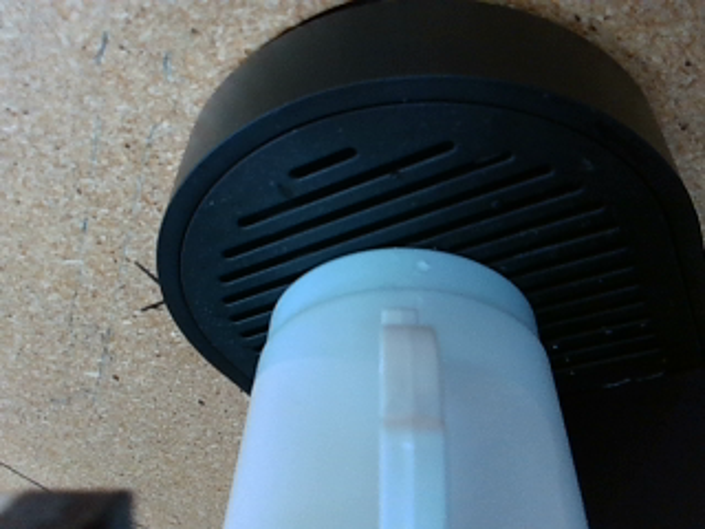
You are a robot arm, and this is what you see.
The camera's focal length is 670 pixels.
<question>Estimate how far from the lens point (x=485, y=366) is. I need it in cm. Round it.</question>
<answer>It's roughly 12 cm from the lens.</answer>
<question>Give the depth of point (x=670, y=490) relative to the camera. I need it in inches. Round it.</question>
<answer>I'd say 6 in.</answer>
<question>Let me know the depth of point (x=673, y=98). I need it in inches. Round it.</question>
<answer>Roughly 6 in.</answer>
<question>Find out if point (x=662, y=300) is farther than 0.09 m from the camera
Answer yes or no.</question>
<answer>Yes</answer>
